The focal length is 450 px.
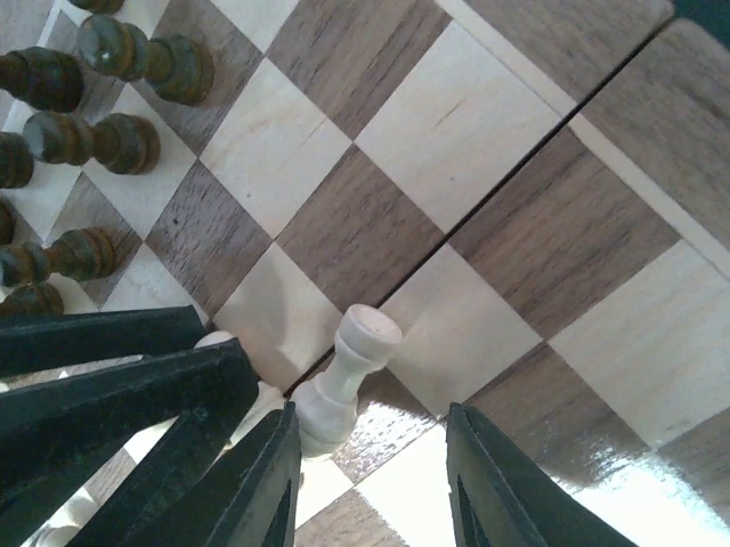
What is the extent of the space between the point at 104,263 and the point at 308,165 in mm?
70

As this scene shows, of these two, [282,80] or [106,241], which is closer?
[282,80]

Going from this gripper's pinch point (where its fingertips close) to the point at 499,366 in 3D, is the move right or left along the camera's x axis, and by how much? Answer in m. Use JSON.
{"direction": "right", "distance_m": 0.027}

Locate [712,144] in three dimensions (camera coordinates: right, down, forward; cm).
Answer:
(5.9, -2.2, 7.4)

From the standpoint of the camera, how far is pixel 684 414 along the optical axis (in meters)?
0.084

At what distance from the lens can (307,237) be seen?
0.105m

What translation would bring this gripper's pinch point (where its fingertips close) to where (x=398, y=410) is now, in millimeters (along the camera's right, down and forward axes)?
(6, -1, 10)

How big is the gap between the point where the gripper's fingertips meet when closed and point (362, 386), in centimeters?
1.4

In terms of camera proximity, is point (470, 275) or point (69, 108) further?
point (69, 108)

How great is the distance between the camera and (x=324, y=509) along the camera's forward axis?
11.9 centimetres

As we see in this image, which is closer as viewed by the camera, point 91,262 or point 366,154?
point 366,154

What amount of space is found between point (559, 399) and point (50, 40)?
16.1 centimetres

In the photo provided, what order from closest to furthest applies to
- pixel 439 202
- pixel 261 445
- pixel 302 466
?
pixel 261 445 → pixel 439 202 → pixel 302 466

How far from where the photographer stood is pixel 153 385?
0.081 m

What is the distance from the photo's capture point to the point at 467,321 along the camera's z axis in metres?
0.095

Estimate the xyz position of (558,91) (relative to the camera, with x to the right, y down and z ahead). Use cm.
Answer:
(3.6, -3.4, 8.1)

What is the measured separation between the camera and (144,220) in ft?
0.403

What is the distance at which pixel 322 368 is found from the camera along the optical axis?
0.362 ft

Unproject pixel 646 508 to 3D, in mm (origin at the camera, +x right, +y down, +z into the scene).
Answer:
(58, 48, 90)

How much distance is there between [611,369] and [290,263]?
0.073 meters

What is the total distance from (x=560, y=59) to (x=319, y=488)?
0.113m

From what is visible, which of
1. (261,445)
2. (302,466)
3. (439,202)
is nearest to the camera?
(261,445)

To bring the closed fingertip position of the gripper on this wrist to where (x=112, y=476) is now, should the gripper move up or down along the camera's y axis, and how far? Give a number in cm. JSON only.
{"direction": "down", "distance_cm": 3.5}

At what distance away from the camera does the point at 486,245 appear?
0.091 m

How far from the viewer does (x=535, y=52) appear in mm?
81

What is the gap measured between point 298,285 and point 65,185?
3.24 inches

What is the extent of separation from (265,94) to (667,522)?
125 mm
